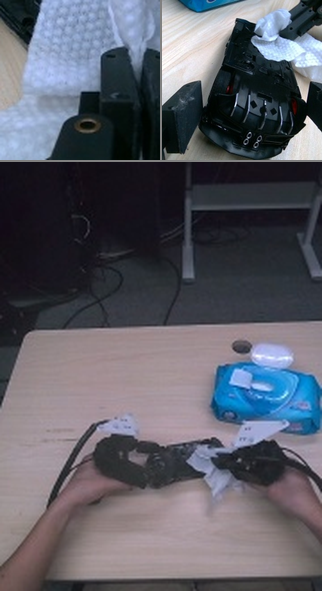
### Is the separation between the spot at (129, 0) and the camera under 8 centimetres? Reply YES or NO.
NO.

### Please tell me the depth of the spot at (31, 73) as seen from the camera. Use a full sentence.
From where the picture was taken, the spot at (31, 73) is about 11 centimetres away.

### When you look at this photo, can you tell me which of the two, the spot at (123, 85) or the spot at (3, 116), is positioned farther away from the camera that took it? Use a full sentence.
Between the spot at (123, 85) and the spot at (3, 116), the one lying at greater depth is the spot at (3, 116).

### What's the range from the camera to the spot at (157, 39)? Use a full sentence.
The z-distance from the camera to the spot at (157, 39) is 10 centimetres.

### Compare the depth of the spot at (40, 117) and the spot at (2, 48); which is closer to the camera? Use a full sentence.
Between the spot at (40, 117) and the spot at (2, 48), the one more in the foreground is the spot at (40, 117).

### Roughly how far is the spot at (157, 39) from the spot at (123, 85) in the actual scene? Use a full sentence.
The segment joining the spot at (157, 39) and the spot at (123, 85) has a length of 3 centimetres.

